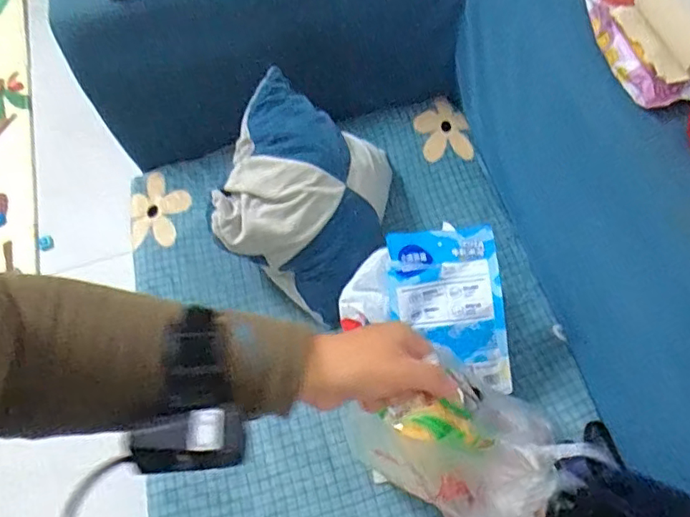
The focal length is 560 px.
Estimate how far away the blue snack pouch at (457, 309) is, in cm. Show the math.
Edges: (485, 225), (502, 393)
Physical span ~ 24.5 cm
Span in pixels = sqrt((502 - 485)**2 + (393 - 225)**2) = 169 px
Distance = focal length * physical span / span in pixels = 560 * 24.5 / 169 = 81.2 cm
